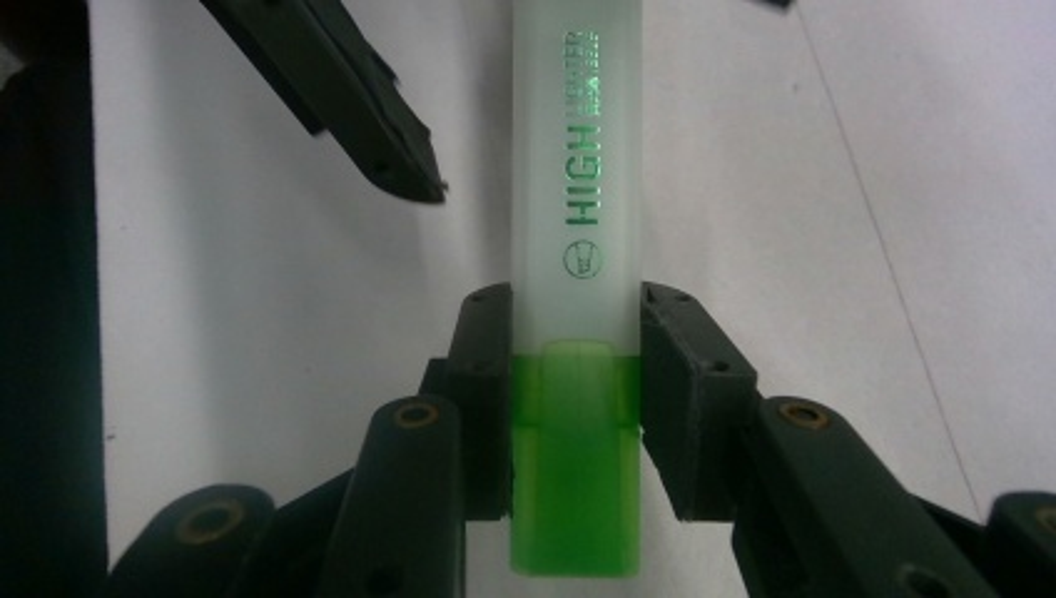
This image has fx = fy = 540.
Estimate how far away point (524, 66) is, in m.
0.086
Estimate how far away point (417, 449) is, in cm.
6.3
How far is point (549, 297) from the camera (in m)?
0.083
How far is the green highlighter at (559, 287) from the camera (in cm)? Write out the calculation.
True span ~ 1.9 cm
Opposite edges: (515, 287), (639, 288)
Apparent span = sqrt((639 - 515)**2 + (288 - 287)**2) = 124 px
Depth = focal length * true span / apparent span = 540 * 1.9 / 124 = 8.3 cm
